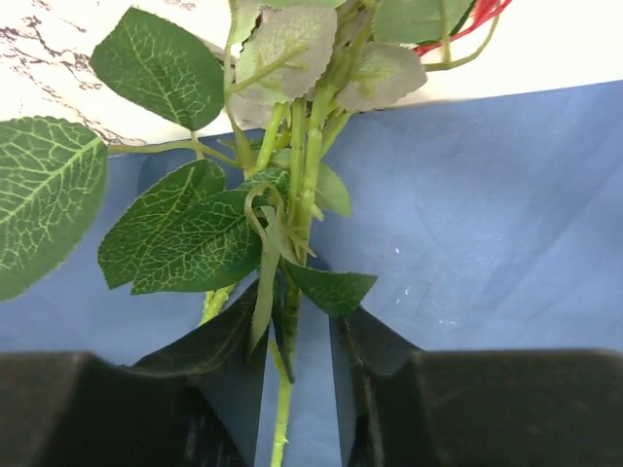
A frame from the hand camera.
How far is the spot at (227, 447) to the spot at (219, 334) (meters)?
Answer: 0.024
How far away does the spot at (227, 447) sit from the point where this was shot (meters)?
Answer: 0.073
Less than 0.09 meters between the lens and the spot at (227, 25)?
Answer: no
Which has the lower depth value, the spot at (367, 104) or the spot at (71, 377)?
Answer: spot at (71, 377)
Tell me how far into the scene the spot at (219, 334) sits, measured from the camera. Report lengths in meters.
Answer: 0.089
